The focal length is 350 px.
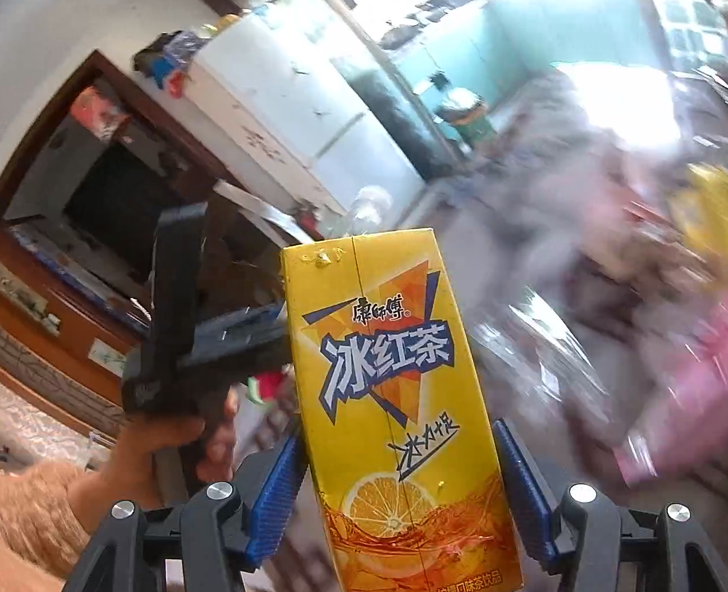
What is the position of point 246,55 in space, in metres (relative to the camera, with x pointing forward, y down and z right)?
(1.279, -1.113, -0.567)

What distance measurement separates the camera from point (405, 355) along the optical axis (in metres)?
0.106

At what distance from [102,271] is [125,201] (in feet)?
2.271

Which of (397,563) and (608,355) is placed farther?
(608,355)

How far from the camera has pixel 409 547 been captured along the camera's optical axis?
0.081 m

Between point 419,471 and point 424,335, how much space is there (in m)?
0.042

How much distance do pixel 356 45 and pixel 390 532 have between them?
6.251 ft

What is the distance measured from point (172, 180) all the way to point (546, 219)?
11.287 ft

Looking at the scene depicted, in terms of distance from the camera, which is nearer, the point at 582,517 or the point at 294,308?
the point at 582,517

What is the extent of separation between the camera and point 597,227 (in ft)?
0.818

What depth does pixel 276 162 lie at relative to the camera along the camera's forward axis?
5.808 feet

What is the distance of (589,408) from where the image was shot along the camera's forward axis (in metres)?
0.196

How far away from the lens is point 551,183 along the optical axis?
1.136ft

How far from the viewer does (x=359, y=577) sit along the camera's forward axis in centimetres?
7.8

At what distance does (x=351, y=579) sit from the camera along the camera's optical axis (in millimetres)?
77

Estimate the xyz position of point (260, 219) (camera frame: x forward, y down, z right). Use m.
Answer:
(0.809, -0.185, -0.250)

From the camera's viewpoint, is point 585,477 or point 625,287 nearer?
point 585,477
